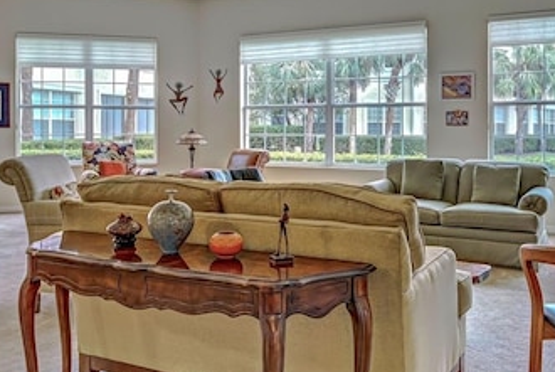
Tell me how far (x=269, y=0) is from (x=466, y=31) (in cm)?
264

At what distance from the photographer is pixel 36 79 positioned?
25.4 feet

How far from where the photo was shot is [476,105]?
642cm

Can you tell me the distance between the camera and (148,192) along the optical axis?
251 centimetres

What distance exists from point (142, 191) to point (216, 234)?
2.15ft

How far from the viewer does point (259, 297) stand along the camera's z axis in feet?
5.54

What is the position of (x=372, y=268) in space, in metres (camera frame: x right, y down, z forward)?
(0.31, 0.26, 1.90)

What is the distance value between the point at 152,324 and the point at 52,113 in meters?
6.12

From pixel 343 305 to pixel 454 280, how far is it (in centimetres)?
67

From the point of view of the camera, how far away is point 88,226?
2583 millimetres

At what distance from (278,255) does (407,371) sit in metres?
0.60

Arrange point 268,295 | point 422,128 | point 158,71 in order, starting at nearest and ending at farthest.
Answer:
point 268,295 → point 422,128 → point 158,71

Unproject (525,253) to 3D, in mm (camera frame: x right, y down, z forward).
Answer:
(894, 239, 2102)

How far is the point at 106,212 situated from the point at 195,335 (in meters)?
0.64

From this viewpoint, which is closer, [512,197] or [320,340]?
[320,340]

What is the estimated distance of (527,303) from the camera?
149 inches

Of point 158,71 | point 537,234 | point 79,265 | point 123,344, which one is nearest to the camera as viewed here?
point 79,265

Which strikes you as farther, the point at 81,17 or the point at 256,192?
the point at 81,17

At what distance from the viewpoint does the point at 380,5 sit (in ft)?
22.5

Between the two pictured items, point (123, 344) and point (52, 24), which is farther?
point (52, 24)

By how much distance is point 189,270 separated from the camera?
182cm

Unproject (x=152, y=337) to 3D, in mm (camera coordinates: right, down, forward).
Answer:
(-520, 624, 2509)

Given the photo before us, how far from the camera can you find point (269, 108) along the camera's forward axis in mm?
7859
